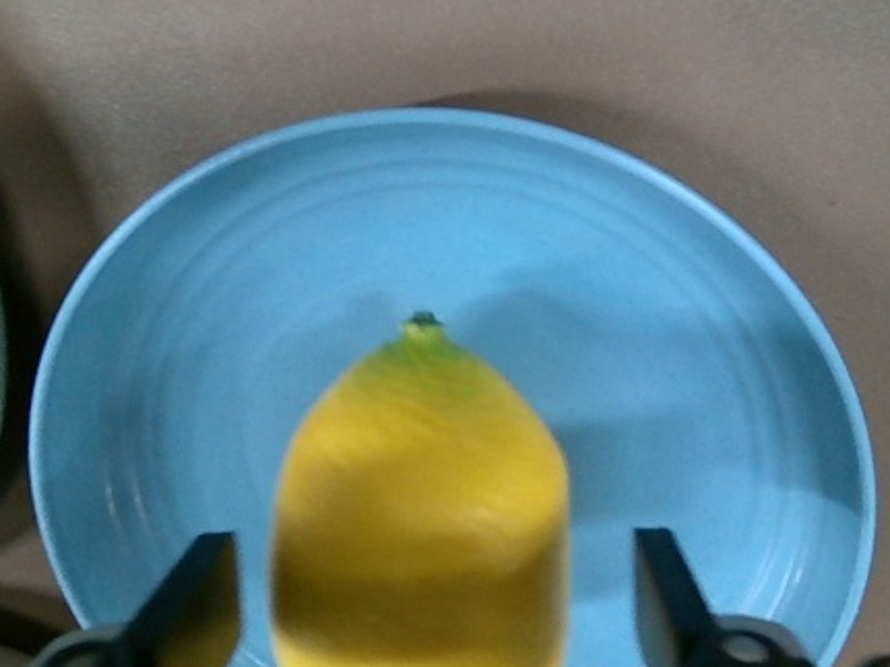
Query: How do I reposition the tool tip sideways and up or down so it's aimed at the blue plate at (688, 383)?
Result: Right: 5.5 centimetres, then up: 3.1 centimetres.
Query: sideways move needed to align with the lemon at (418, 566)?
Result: Left: 0.2 centimetres.
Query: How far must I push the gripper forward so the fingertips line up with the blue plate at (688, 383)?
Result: 1.6 centimetres.
